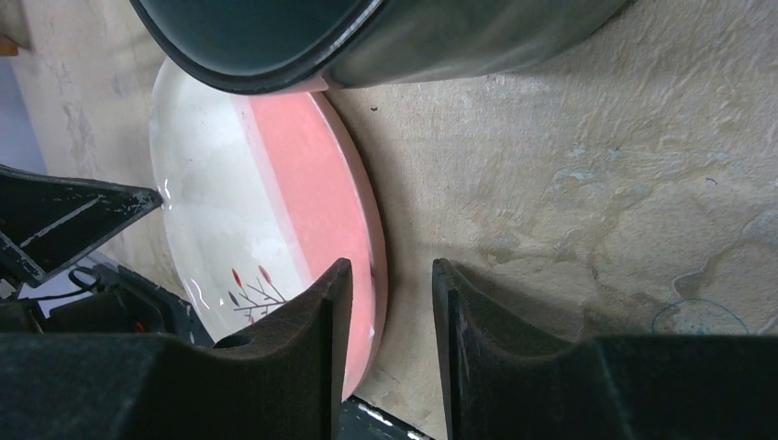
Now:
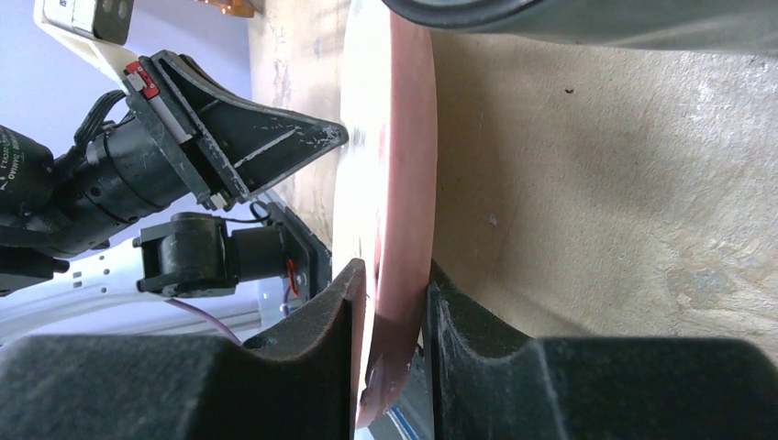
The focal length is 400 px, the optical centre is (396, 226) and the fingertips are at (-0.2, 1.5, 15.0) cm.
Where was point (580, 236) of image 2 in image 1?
[411, 228]
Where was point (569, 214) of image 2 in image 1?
[398, 211]
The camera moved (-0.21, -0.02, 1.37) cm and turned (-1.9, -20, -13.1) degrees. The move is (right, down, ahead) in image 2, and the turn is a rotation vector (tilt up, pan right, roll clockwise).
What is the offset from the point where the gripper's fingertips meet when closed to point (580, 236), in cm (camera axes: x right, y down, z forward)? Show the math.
Match in image 1: (411, 228)
Lens distortion: small
Corrected for the turn = (411, 228) rotated by (1.9, 20, 13.1) degrees = (558, 235)
Disparity in x = 558 - 580 = -22 px
Pixels from centre = 558 - 396 = 162 px
Depth = (focal length · move right - pixels from centre · move ahead) / disparity = (400 · (-0.21) - 162 · 1.37) / (-22) = (-84 - 221.94) / (-22) = -305.94 / (-22) = 13.9 cm
Right of the camera = (x - centre x) · depth / focal length = (580 - 396) · 13.9 / 400 = 6.4 cm
Down from the camera = (y - centre y) · depth / focal length = (236 - 226) · 13.9 / 400 = 0.3 cm
From the fingertips = (right, down, depth) - fingertips = (6.4, 0.3, 13.9) - (-0.2, 1.5, 15.0) = (6.6, -1.2, -1.1) cm
Between the fingers? no
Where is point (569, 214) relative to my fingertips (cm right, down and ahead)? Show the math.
Match in image 1: (398, 211)
Lens distortion: small
Corrected for the turn = (398, 211) rotated by (1.9, 20, 13.1) degrees = (548, 214)
Disparity in x = 548 - 569 = -21 px
Pixels from centre = 548 - 396 = 152 px
Depth = (focal length · move right - pixels from centre · move ahead) / disparity = (400 · (-0.21) - 152 · 1.37) / (-21) = (-84 - 208.24) / (-21) = -292.24 / (-21) = 13.9 cm
Right of the camera = (x - centre x) · depth / focal length = (569 - 396) · 13.9 / 400 = 6.0 cm
Down from the camera = (y - centre y) · depth / focal length = (214 - 226) · 13.9 / 400 = -0.4 cm
From the fingertips = (right, down, depth) - fingertips = (6.0, -0.4, 13.9) - (-0.2, 1.5, 15.0) = (6.2, -1.9, -1.1) cm
Between the fingers? no
